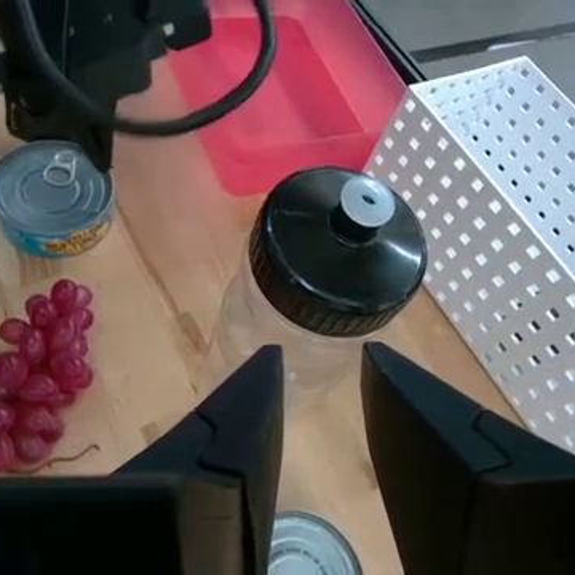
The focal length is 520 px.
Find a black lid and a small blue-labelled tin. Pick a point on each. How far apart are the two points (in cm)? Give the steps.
Black lid: at (337, 241), depth ≈ 18.6 cm
Small blue-labelled tin: at (50, 198), depth ≈ 36.8 cm
Gap across the image ≈ 19.0 cm
Depth gap = 36.8 - 18.6 = 18.2 cm
Straight-line distance = √(gap across the image² + depth gap²) = √(19.0² + 18.2²) = 26.3 cm
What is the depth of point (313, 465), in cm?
35.4
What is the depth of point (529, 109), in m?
0.456
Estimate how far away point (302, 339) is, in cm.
20.0
